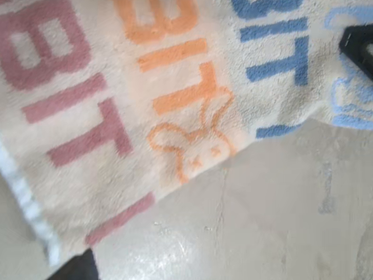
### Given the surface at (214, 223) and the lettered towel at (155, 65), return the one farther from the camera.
surface at (214, 223)

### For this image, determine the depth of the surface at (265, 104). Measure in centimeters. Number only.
19.6

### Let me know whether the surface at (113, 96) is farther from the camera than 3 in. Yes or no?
yes

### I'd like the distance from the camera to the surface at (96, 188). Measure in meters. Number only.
0.198

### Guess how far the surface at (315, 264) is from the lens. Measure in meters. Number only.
0.342

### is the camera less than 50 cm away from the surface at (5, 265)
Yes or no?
yes

